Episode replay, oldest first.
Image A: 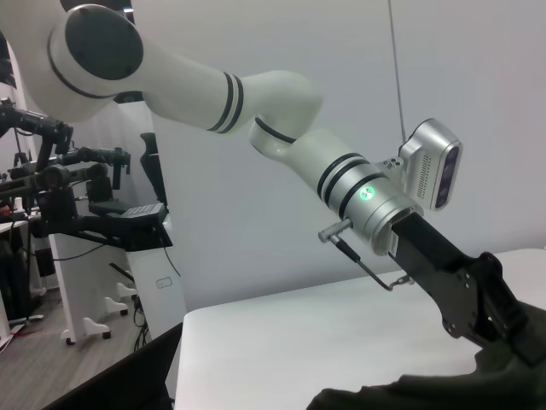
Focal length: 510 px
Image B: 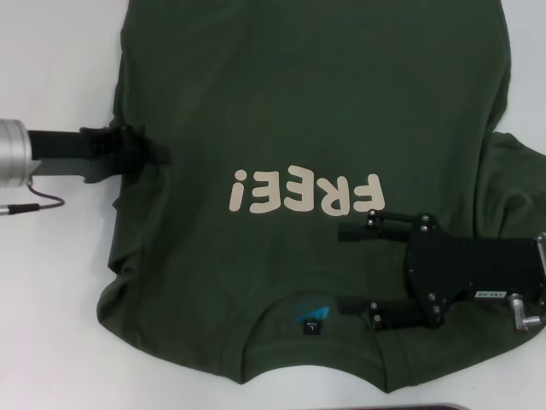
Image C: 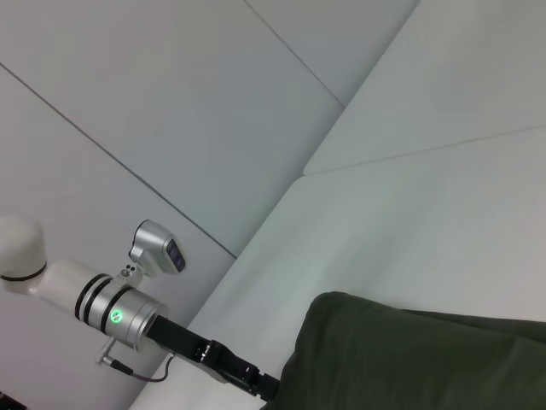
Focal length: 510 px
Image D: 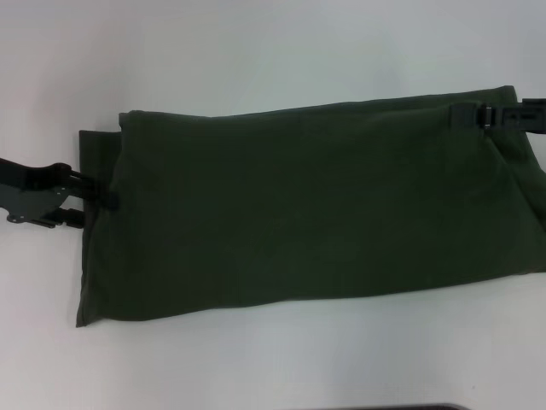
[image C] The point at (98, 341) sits 0.9 m from the camera.
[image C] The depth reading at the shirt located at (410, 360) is 0.4 m.
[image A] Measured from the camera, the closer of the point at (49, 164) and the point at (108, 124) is the point at (49, 164).
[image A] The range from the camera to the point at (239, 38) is 0.8 m.
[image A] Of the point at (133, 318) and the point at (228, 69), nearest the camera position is the point at (228, 69).
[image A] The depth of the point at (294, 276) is 0.9 m.
